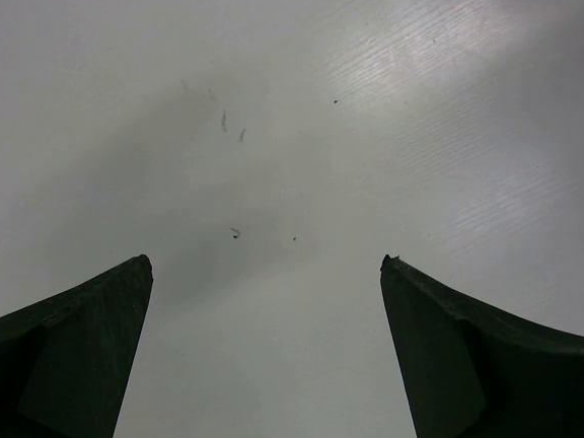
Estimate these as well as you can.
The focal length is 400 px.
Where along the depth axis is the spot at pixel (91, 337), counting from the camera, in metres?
0.103 metres.
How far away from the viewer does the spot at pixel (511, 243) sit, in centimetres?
32.9 centimetres.
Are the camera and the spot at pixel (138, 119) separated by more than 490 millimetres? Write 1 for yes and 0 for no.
0
